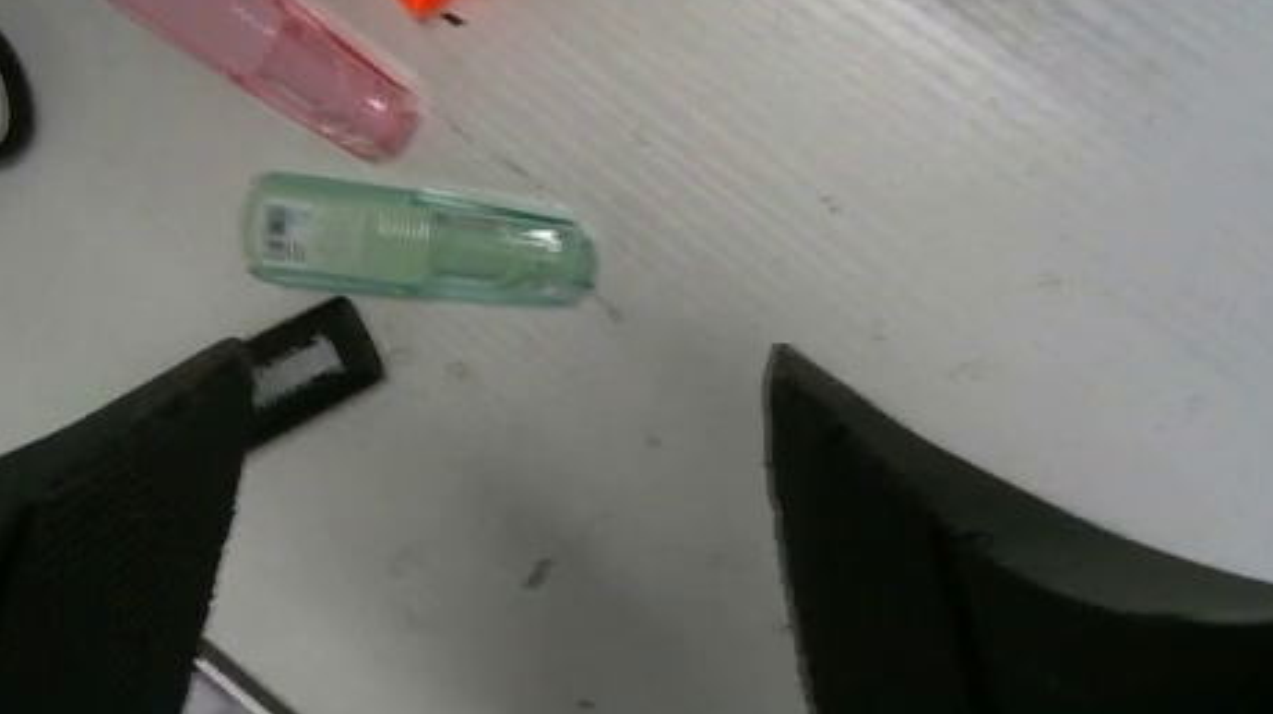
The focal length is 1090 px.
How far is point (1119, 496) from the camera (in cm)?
24.1
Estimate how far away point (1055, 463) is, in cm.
24.3
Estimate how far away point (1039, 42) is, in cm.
23.4
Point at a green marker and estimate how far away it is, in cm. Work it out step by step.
Pixel: (339, 236)
Edge pixels: (245, 224), (597, 268)
Apparent span = √((597 - 245)² + (268 - 224)²) = 355 px
True span ≈ 8.6 cm
Depth = focal length × true span / apparent span = 1090 × 8.6 / 355 = 26.4 cm
